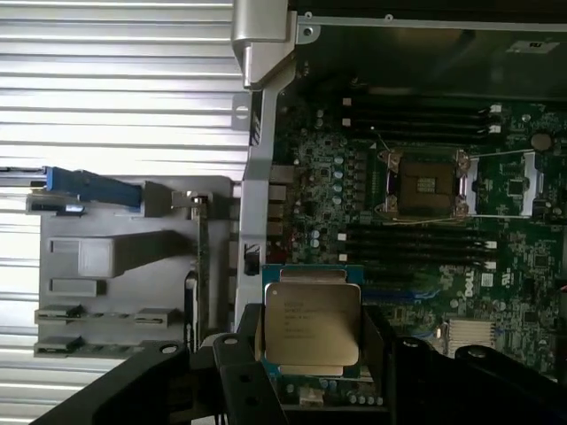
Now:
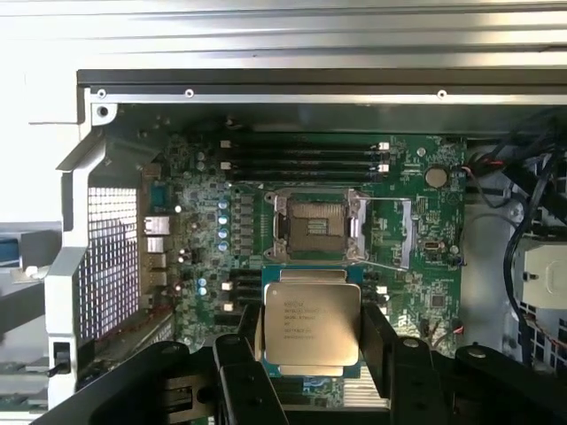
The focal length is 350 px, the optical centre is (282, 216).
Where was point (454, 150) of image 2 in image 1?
[557, 118]
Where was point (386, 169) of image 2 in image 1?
[498, 130]
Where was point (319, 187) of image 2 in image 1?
[429, 147]
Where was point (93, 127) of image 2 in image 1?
[296, 46]
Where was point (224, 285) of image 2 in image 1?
[340, 236]
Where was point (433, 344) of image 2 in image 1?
[538, 302]
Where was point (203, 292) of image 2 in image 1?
[315, 244]
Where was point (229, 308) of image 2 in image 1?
[345, 258]
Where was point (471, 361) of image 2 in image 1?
on the gripper
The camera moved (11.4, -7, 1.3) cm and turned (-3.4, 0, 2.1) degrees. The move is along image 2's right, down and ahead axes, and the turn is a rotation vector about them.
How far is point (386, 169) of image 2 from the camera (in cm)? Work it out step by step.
In image 1: (498, 130)
Lens distortion: small
Corrected for the turn = (498, 130) rotated by (3.4, 0, -2.1) degrees = (498, 100)
Parallax in x = 498 - 386 = 112 px
Pixels from centre = 498 - 282 = 216 px
Depth = (focal length × move right - pixels from centre × move ahead) / parallax = (350 × 11.4 - 216 × 1.3) / 112 = (3990 - 280.8) / 112 = 3709.2 / 112 = 33.1 cm
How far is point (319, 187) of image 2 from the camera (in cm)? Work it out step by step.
In image 1: (429, 147)
Lens distortion: small
Corrected for the turn = (429, 147) rotated by (3.4, 0, -2.1) degrees = (428, 120)
Parallax in x = 428 - 319 = 109 px
Pixels from centre = 428 - 282 = 146 px
Depth = (focal length × move right - pixels from centre × move ahead) / parallax = (350 × 11.4 - 146 × 1.3) / 109 = (3990 - 189.8) / 109 = 3800.2 / 109 = 34.9 cm
